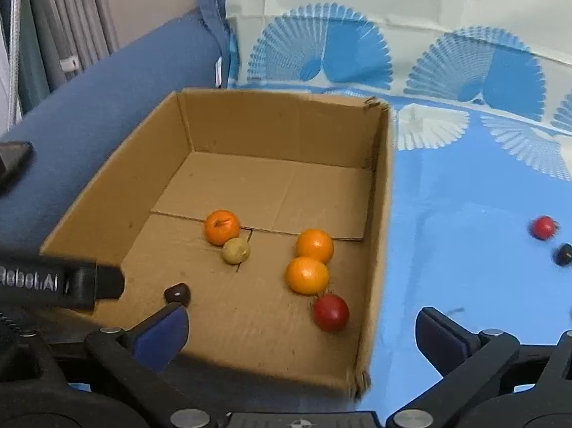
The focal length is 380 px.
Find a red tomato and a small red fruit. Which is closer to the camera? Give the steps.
Red tomato: at (330, 309), depth ≈ 32.4 cm
Small red fruit: at (543, 229), depth ≈ 42.3 cm
Depths: 32.4 < 42.3
Answer: red tomato
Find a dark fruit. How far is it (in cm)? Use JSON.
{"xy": [178, 293], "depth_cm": 34.4}
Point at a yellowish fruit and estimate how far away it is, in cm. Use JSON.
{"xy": [236, 249], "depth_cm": 39.3}
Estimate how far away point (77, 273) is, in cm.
14.3
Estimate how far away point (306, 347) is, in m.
0.327
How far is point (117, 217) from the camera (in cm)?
38.8
